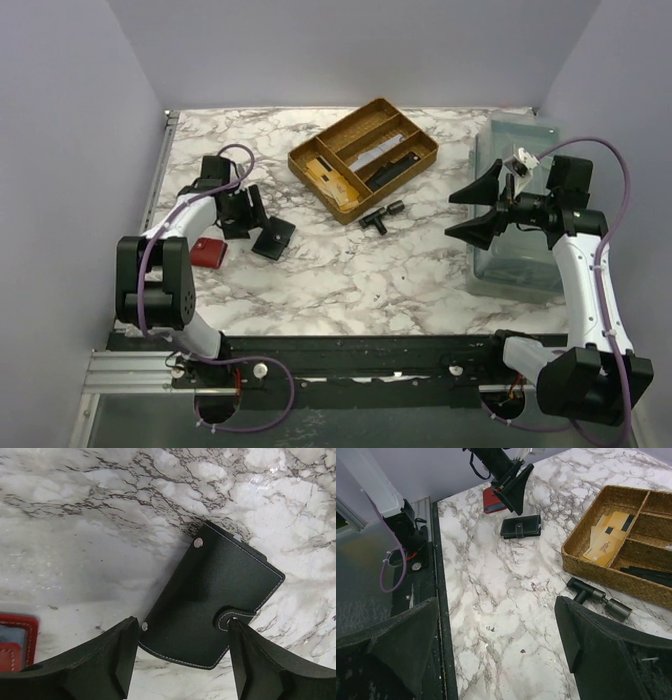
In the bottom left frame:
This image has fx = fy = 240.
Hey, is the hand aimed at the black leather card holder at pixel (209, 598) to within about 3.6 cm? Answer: yes
